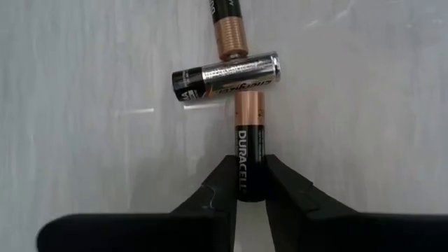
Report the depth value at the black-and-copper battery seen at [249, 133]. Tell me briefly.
Its depth is about 9.7 cm.

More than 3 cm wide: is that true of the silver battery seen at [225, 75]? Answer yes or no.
no

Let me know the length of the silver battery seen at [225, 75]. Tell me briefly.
Looks like 4.8 cm.

